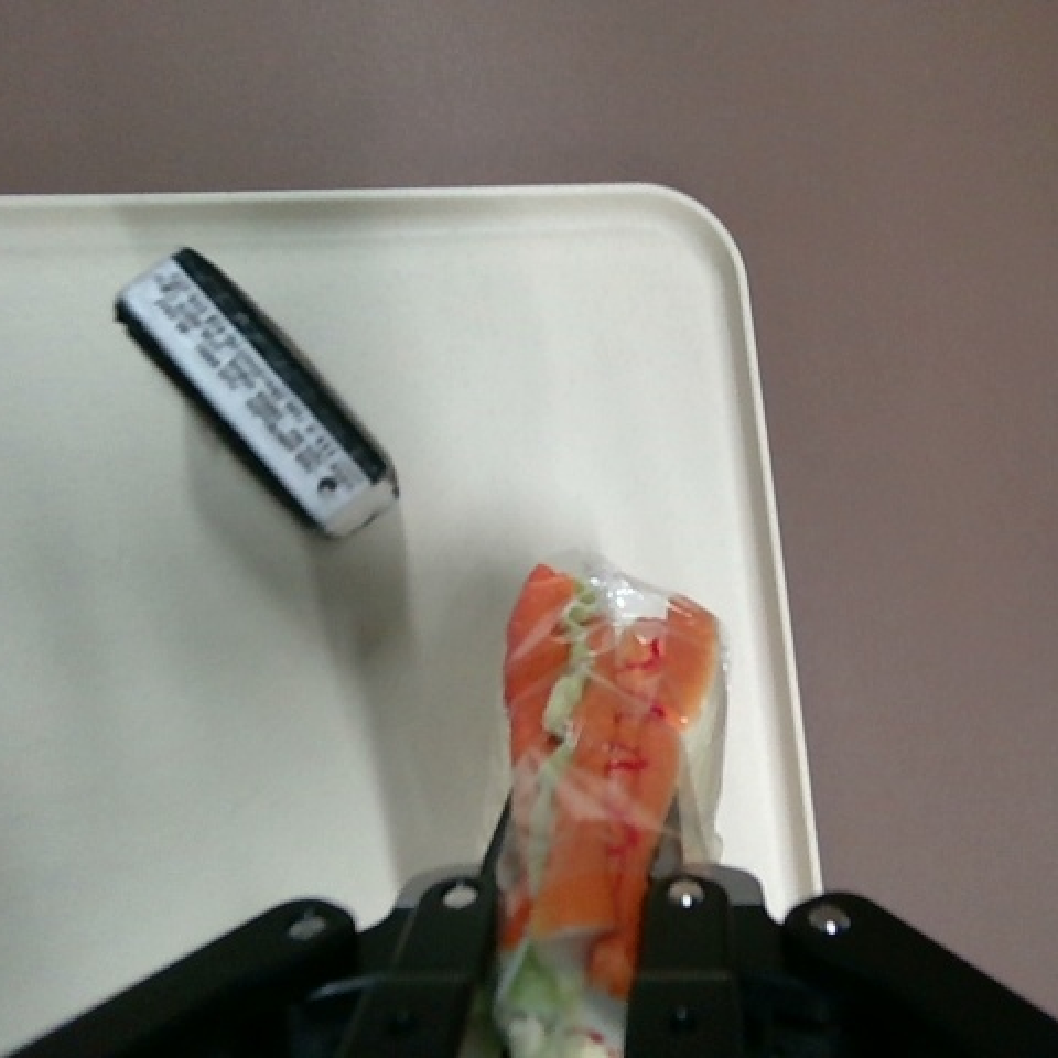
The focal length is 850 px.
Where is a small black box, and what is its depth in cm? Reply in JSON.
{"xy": [256, 397], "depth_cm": 20.5}
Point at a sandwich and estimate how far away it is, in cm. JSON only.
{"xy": [602, 761], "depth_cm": 14.1}
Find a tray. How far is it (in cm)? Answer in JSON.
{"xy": [73, 728], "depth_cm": 24.1}
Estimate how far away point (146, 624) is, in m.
0.246
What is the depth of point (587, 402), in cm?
28.2
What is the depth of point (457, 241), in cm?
27.4
